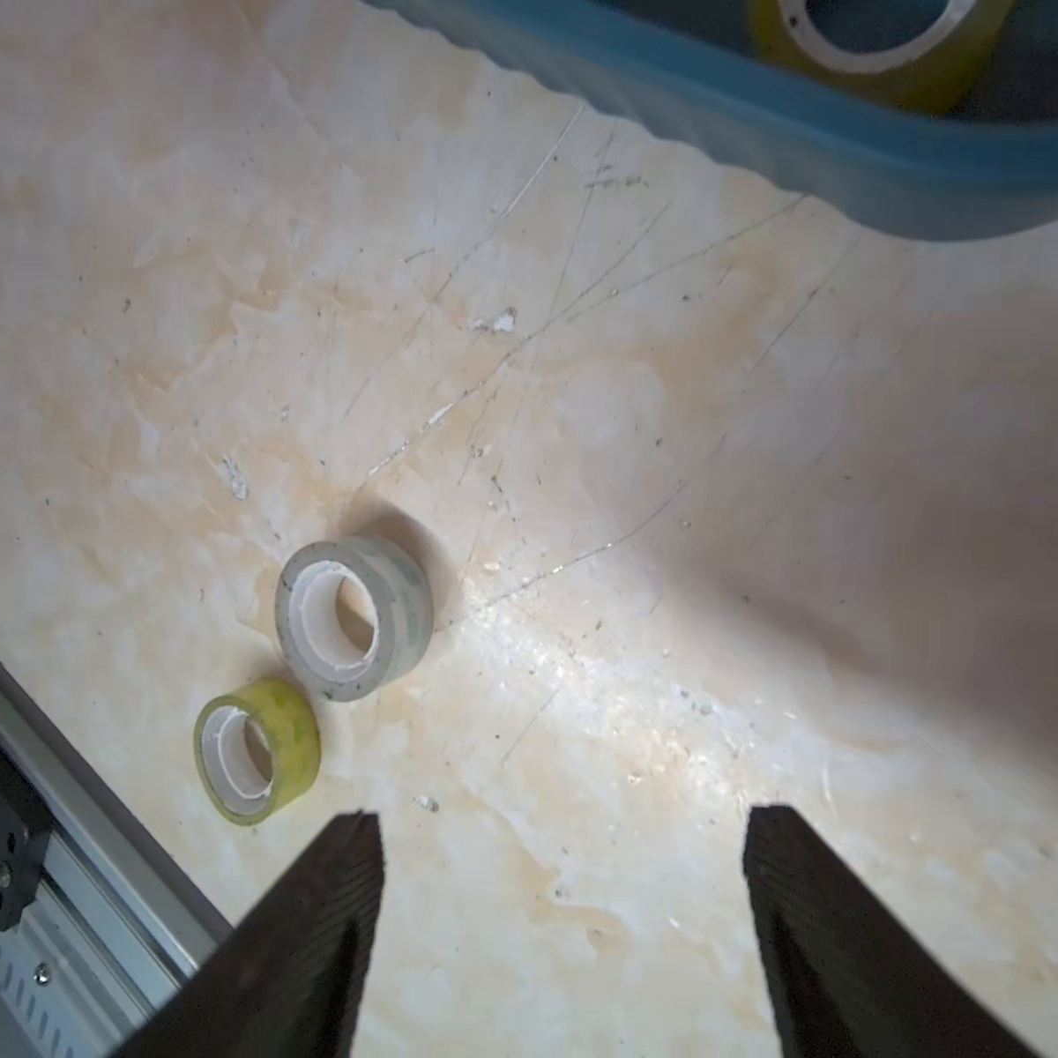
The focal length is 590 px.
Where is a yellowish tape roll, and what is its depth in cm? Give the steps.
Position in the image: (242, 747)
Edge pixels: (200, 775), (317, 727)
Span in the image = sqrt((317 - 200)**2 + (775 - 727)**2) = 126 px
Physical span ~ 4.7 cm
Distance from the camera = focal length * physical span / span in the image = 590 * 4.7 / 126 = 22.0 cm
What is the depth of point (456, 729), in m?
0.186
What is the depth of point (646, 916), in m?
0.165
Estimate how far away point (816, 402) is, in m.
0.140
